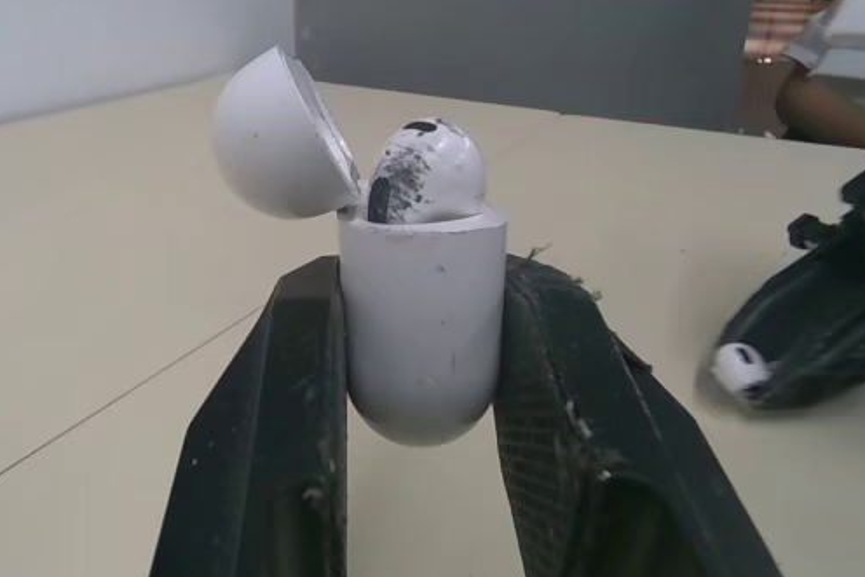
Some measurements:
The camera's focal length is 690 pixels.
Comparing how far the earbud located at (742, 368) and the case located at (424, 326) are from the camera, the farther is the earbud.
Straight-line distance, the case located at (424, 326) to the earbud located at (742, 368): 8 in.
